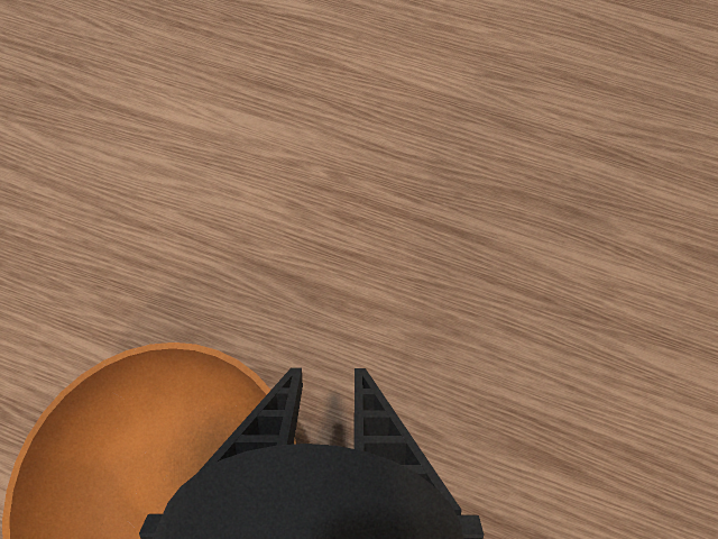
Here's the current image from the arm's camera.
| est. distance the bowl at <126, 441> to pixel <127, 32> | 0.274m. |
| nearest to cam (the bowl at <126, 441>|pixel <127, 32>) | The bowl at <126, 441>. |
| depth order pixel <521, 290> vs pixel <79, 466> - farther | Pixel <521, 290>. |
